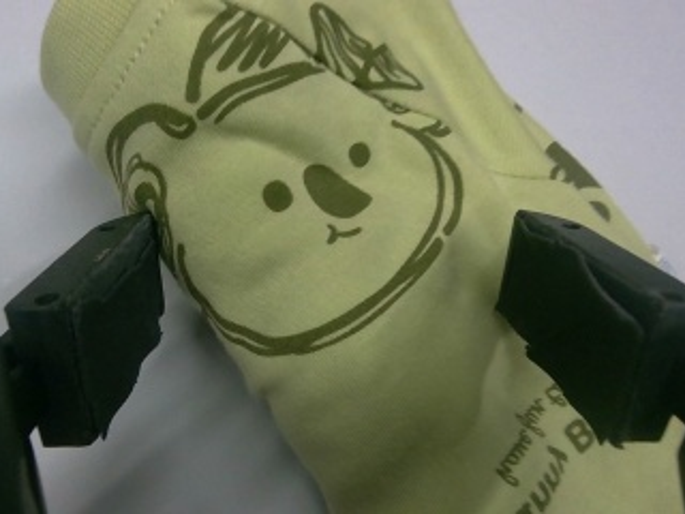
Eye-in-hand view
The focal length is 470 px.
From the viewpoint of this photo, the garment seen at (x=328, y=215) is 9.2 centimetres away.
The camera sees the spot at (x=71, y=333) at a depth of 5.9 centimetres.
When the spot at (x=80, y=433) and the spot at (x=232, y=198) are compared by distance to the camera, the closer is the spot at (x=80, y=433).
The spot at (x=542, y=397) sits 10.1 centimetres from the camera.
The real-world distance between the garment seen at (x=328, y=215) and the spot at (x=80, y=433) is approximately 5.6 centimetres.
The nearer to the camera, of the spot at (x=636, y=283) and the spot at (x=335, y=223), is the spot at (x=636, y=283).
